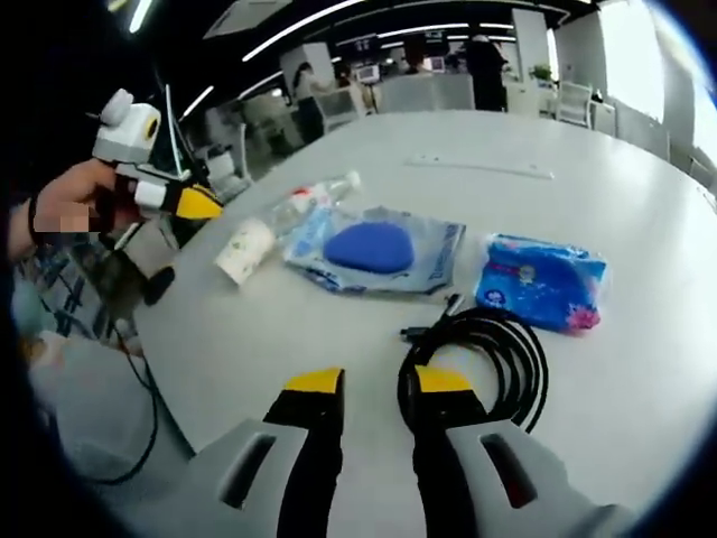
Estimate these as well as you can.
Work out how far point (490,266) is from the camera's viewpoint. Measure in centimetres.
20.5
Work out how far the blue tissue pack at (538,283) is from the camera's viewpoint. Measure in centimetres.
18.1
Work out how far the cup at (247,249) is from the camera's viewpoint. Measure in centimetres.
26.7
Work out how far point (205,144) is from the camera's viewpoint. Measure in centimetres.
332.2
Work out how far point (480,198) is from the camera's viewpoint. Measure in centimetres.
30.5
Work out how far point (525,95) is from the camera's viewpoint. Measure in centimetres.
179.4
